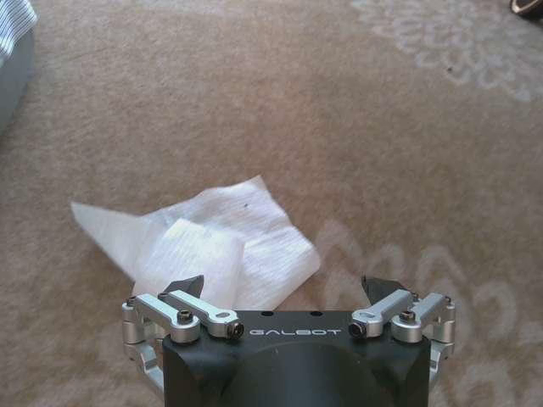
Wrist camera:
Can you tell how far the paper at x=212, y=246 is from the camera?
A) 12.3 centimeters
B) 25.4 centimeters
B) 25.4 centimeters
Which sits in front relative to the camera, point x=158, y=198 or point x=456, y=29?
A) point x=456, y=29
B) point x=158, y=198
B) point x=158, y=198
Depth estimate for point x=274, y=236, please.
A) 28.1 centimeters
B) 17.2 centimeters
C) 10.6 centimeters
A) 28.1 centimeters
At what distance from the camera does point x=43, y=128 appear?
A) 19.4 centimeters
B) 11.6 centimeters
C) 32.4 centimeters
C) 32.4 centimeters
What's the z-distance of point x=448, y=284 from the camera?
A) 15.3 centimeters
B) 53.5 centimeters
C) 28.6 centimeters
C) 28.6 centimeters
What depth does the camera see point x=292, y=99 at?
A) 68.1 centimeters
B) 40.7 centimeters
B) 40.7 centimeters
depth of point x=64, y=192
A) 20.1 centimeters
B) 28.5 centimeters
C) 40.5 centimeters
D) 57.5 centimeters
B) 28.5 centimeters
